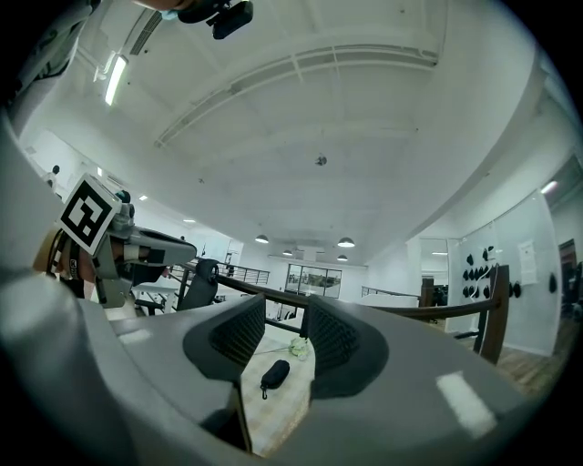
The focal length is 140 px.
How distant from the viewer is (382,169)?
102.59 inches

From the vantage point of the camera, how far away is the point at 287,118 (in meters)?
2.027

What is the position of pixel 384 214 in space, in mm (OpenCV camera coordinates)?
(2808, -422, 3528)

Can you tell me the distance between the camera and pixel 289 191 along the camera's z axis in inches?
157.87

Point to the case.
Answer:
(274, 373)

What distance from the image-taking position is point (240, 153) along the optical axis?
114.51 inches

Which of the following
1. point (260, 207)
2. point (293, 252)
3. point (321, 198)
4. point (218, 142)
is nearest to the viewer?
point (218, 142)

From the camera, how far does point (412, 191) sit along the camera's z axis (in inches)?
78.33

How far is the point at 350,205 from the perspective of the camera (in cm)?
405.2

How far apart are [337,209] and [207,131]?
4.214m

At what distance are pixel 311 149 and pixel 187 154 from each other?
3.232 metres

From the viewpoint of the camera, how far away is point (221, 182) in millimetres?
4009

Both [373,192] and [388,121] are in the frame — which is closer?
[388,121]

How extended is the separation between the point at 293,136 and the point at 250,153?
111.4 centimetres

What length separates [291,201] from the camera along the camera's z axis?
446.6cm

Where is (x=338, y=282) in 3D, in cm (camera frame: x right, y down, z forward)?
(250.6, 271.5, 644.2)

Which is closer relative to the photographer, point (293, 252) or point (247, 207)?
point (247, 207)

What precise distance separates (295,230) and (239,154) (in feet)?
13.965
